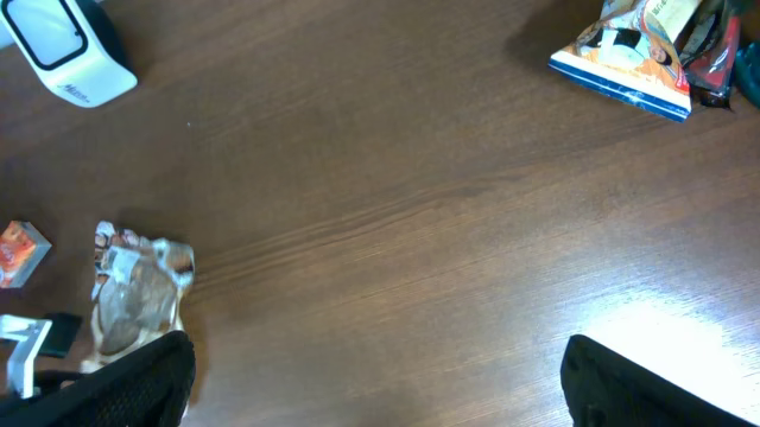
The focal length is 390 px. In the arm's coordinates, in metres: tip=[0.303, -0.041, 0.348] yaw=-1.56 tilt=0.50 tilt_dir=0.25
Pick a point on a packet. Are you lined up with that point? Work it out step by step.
Packet: pixel (619, 61)
Where the gripper would land: (417, 261)
Offset right in the picture ~ 0.193 m
Offset up in the picture ~ 0.196 m
Picture right, in the arm's axes = (cos(yaw), sin(yaw)) = (cos(-1.56), sin(-1.56)) = (0.011, -1.000)
Picture up, in the arm's axes = (-sin(yaw), cos(yaw)) = (1.000, 0.011)
Move = offset right * picture right + offset up * picture up = 0.193 * (0.011, -1.000) + 0.196 * (1.000, 0.011) = (0.198, -0.191) m
Goal = tip + move = (0.303, -0.041) + (0.198, -0.191) = (0.501, -0.232) m
Distance to move = sqrt(0.198**2 + (-0.191)**2) = 0.275 m
Lined up (within 0.02 m)? 0.275 >= 0.02, so no
